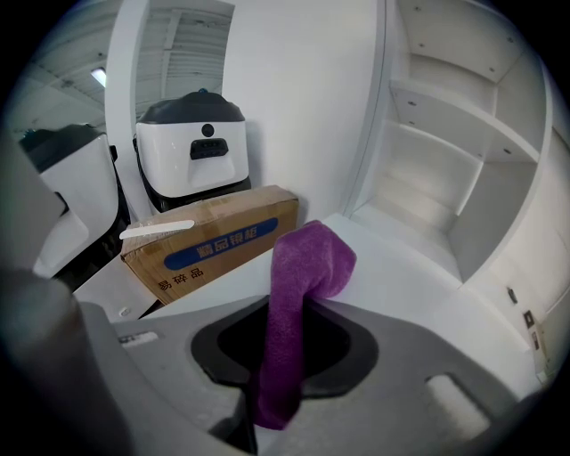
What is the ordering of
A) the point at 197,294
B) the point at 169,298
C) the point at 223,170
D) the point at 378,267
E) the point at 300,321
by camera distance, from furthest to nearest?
1. the point at 223,170
2. the point at 169,298
3. the point at 378,267
4. the point at 197,294
5. the point at 300,321

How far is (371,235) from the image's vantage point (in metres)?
0.22

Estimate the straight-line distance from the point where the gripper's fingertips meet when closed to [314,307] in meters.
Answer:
0.04

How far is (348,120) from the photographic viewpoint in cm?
35.9

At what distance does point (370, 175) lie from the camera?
0.708ft

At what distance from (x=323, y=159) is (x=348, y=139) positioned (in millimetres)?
126

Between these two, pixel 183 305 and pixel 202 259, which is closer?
pixel 183 305

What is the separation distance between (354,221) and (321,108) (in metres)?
0.47

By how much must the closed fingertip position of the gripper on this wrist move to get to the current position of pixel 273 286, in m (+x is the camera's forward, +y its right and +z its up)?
(-0.010, -0.003, 0.010)

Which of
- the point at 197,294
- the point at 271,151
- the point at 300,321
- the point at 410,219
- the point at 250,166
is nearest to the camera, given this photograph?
the point at 300,321

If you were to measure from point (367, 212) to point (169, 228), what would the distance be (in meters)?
0.48

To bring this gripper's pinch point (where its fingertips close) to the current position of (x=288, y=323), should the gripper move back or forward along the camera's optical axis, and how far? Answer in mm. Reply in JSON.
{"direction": "back", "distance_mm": 25}

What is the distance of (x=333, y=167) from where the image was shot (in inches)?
18.75

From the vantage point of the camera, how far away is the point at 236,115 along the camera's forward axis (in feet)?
1.58

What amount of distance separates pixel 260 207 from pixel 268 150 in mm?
449

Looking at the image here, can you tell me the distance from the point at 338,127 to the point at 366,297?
520mm

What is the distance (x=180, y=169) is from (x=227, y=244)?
353mm

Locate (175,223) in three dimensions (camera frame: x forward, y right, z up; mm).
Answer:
(300, -303, 16)

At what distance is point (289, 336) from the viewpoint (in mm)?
77

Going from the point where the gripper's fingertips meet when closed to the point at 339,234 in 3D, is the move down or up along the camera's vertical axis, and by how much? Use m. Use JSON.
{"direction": "up", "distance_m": 0.045}

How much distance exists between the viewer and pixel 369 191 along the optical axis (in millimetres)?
266

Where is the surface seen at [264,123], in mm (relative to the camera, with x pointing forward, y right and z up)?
(623, -125, 586)

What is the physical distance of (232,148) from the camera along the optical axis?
0.54 meters

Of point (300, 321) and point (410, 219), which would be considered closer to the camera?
point (300, 321)

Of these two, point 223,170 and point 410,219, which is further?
point 223,170

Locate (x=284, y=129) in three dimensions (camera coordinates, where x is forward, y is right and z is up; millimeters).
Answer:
(557, -15, 480)

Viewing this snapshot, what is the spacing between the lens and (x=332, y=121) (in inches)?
15.67
